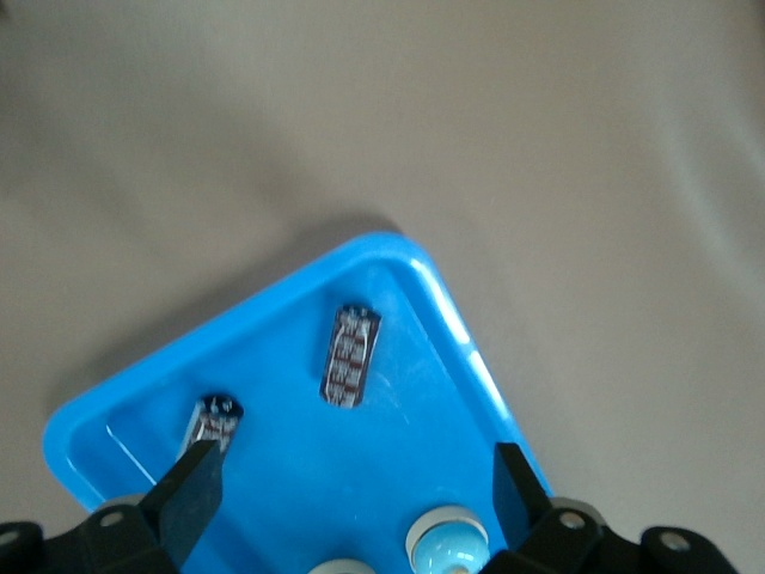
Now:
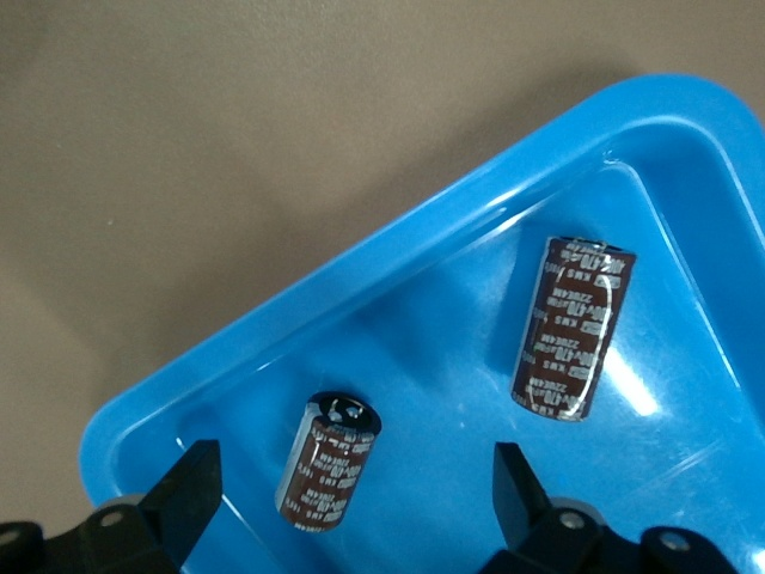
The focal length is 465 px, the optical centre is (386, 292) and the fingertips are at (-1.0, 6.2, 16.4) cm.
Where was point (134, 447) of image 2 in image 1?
[80, 434]
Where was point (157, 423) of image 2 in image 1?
[94, 418]
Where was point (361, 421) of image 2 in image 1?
[230, 410]
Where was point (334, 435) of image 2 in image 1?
[213, 420]
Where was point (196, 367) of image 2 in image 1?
[121, 383]
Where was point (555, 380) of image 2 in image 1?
[339, 385]
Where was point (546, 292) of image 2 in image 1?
[334, 337]
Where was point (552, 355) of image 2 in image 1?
[337, 371]
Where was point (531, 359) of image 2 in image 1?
[327, 373]
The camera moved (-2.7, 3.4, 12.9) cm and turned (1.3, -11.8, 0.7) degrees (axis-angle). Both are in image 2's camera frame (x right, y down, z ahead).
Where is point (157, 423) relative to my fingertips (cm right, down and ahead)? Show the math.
Match in image 1: (94, 418)
Lens distortion: small
With the camera's turn undone = (94, 418) rotated by (-1.3, 11.8, -0.7) degrees = (214, 419)
Parallax in x = 214 − 157 = 57 px
Pixels from centre = 214 − 386 = -172 px
Depth = (focal length × move right − pixels from centre × move ahead) / parallax = (465 × (-2.7) − (-172) × 12.9) / 57 = (-1255.5 − (-2218.8)) / 57 = 963.3 / 57 = 16.9 cm
Right of the camera = (x − centre x) × depth / focal length = (157 − 386) × 16.9 / 465 = -8.3 cm
Down from the camera = (y − centre y) × depth / focal length = (423 − 292) × 16.9 / 465 = 4.8 cm
From the fingertips = (right, down, depth) − fingertips = (-8.3, 4.8, 16.9) − (-1.0, 6.2, 16.4) = (-7.3, -1.4, 0.5) cm
Is that point where the fingertips would close? no
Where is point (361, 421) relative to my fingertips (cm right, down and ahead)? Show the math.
Match in image 1: (230, 410)
Lens distortion: small, but the parallax is too slight for a reliable depth
Depth ≈ 17.5 cm
Right of the camera = (x − centre x) × depth / focal length = (361 − 386) × 17.5 / 465 = -0.9 cm
Down from the camera = (y − centre y) × depth / focal length = (421 − 292) × 17.5 / 465 = 4.9 cm
From the fingertips = (right, down, depth) − fingertips = (-0.9, 4.9, 17.5) − (-1.0, 6.2, 16.4) = (0.1, -1.3, 1.1) cm
Is that point where the fingertips would close? maybe
